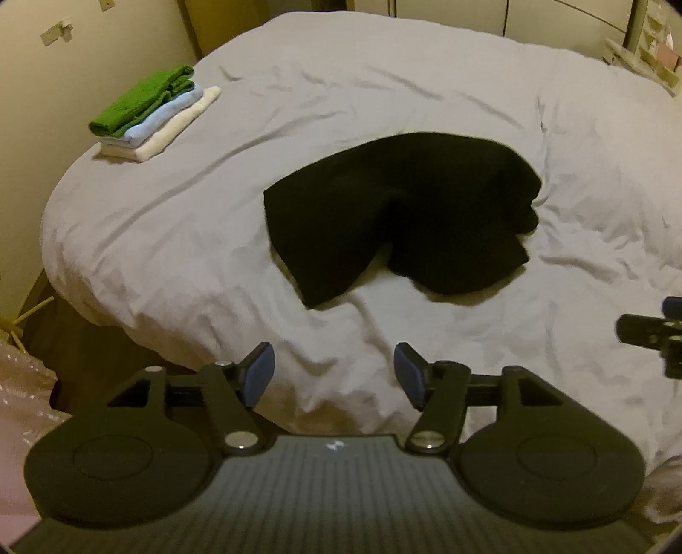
> Check whether the camera can see a bed. Answer in JSON.
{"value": true}
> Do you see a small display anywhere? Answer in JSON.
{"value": false}
> Camera distance of pixel column 425, row 137 in cm? Answer in JSON.
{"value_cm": 44.5}
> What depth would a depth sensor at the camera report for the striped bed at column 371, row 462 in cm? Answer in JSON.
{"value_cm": null}
